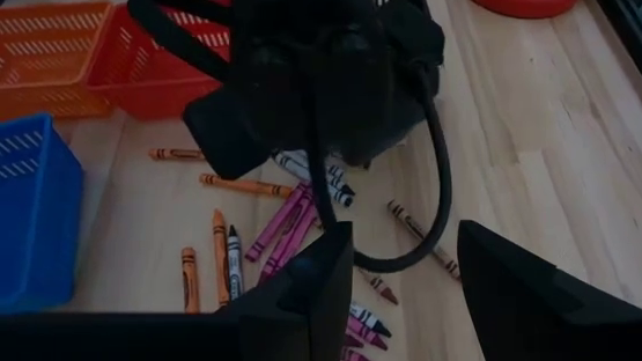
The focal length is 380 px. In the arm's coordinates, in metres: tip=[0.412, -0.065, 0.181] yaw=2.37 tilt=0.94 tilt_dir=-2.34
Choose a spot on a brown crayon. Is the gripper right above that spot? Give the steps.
Brown crayon: at (191, 299)
Where the gripper would land: (389, 342)
Offset right in the image ≈ -0.145 m
Offset up in the image ≈ 0.028 m
Image right, in the arm's axes = (cos(yaw), sin(yaw)) = (cos(2.37), sin(2.37)) = (-0.717, 0.697)
Image up, in the arm's axes = (-sin(yaw), cos(yaw)) = (-0.697, -0.717)
Move = offset right × image right + offset up × image up = -0.145 × (-0.717, 0.697) + 0.028 × (-0.697, -0.717) = (0.084, -0.121) m
New position = tip + move = (0.412, -0.065) + (0.084, -0.121) = (0.496, -0.186) m
Distance to move = √(0.084² + (-0.121)²) = 0.147 m
Lined up (within 0.02 m)? 0.147 ≥ 0.02, so no
